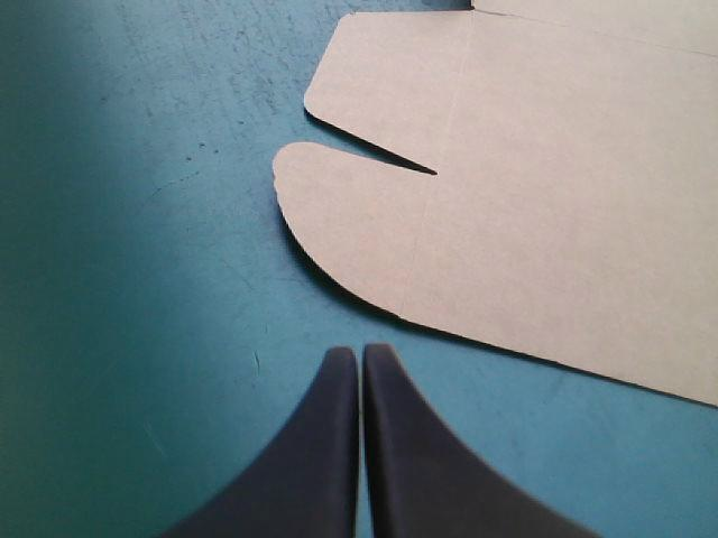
Prompt: Camera distance of the point at (504,317)? [cm]
Response: 28.9 cm

Prompt: Camera distance of the point at (613,462)? [cm]
Response: 25.0 cm

Prompt: Camera distance of the point at (318,85)? [cm]
Response: 38.7 cm

Prompt: Camera distance of the point at (103,45)? [cm]
Response: 40.0 cm

Prompt: Camera distance of the point at (408,435)? [cm]
Response: 8.1 cm

Prompt: Camera distance of the point at (684,330)? [cm]
Response: 29.1 cm

Prompt: Depth of the point at (176,129) from the viewer? [cm]
Response: 35.6 cm

Prompt: Please estimate how far the point at (613,462) lies from the point at (318,85). [cm]
Response: 28.6 cm

